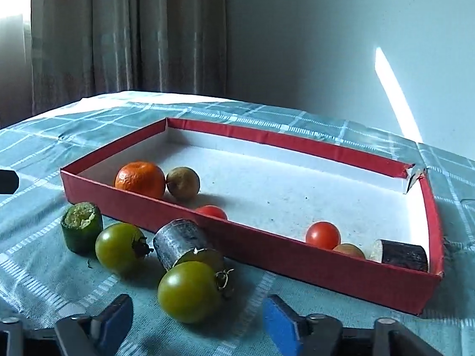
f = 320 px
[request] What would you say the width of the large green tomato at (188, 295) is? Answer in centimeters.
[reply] 3.4 centimeters
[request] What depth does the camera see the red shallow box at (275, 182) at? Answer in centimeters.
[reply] 31.4 centimeters
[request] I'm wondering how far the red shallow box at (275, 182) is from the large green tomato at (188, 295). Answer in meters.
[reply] 0.191 meters
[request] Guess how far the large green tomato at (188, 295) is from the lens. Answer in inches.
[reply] 6.4 inches
